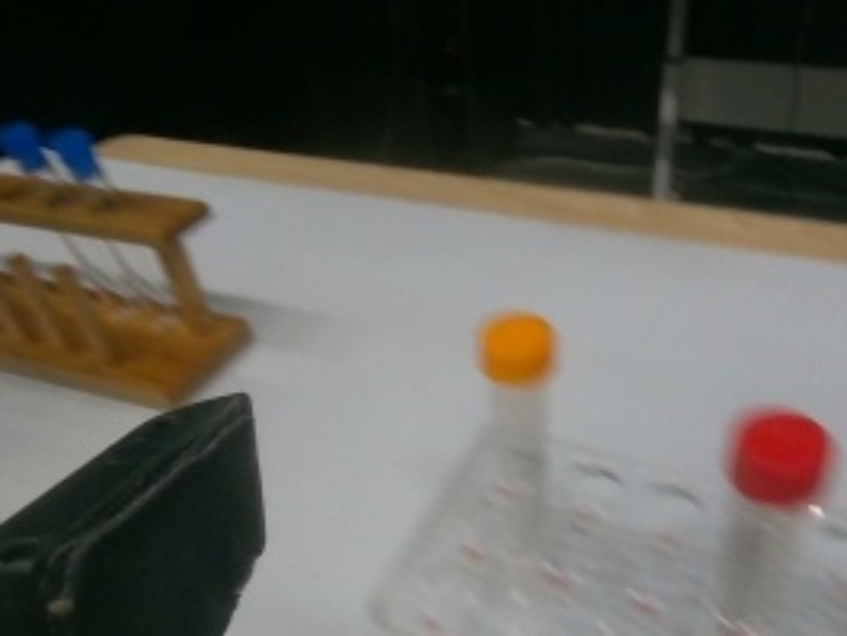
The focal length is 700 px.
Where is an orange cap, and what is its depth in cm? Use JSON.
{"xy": [516, 337], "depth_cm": 18.6}
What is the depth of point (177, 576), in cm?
6.9
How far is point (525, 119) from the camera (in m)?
2.32
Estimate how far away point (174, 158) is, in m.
0.66
